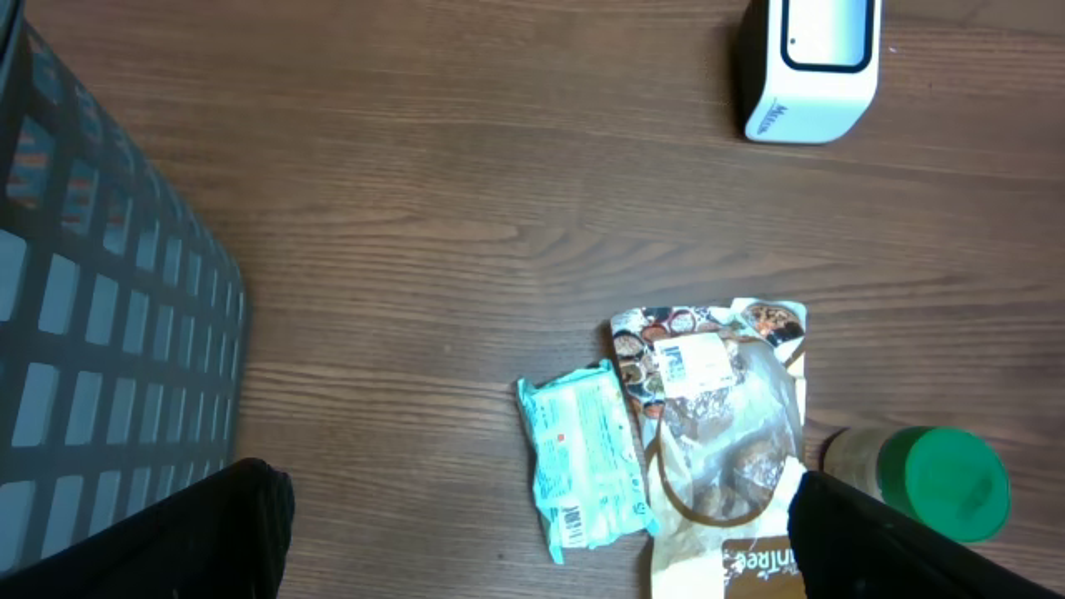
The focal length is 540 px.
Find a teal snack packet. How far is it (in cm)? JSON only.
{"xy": [583, 458], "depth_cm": 36.2}
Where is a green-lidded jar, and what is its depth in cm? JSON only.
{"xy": [932, 480], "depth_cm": 31.7}
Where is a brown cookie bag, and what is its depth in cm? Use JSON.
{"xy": [724, 435], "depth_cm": 36.9}
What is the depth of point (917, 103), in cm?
48.6
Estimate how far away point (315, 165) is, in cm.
42.5
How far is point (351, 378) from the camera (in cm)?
38.8
